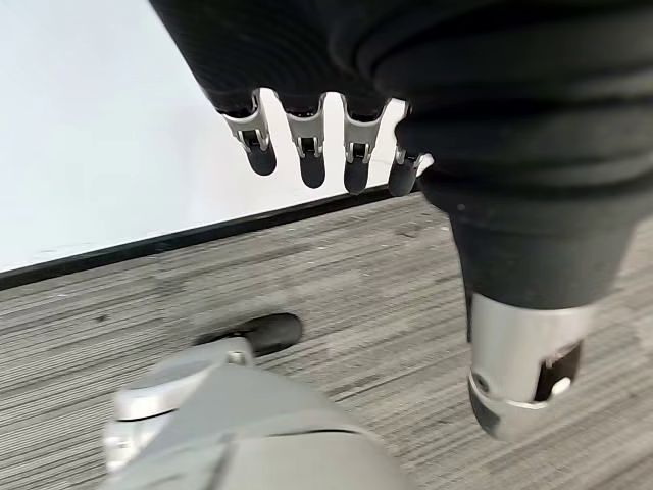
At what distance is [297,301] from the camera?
0.594 metres

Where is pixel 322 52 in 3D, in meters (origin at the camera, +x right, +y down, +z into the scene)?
(-0.002, -0.044, 0.067)

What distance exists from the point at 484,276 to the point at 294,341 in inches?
20.84

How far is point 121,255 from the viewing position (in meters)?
0.542

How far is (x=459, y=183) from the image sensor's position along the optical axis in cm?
5.8

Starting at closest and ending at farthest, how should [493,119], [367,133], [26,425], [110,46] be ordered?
[493,119] → [367,133] → [110,46] → [26,425]

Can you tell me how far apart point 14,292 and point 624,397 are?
1.159m

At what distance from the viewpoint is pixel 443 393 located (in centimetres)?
59.8

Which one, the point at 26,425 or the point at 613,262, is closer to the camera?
the point at 613,262

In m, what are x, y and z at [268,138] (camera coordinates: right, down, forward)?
(-0.031, -0.060, 0.153)

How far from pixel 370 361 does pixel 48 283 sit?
576 millimetres

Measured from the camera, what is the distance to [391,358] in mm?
598

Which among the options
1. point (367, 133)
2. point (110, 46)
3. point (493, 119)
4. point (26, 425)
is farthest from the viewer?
point (26, 425)

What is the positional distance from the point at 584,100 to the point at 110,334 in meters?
0.660

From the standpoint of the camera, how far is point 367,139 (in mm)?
160

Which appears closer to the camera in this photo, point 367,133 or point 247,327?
point 367,133

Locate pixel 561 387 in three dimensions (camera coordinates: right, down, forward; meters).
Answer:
(0.051, 0.028, 0.072)

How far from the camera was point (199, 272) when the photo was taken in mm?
579

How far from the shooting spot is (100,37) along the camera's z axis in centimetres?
20.0

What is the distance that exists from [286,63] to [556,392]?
9.6 centimetres

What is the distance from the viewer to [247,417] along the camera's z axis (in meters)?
0.195

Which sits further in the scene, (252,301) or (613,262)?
(252,301)

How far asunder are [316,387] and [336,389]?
0.116ft
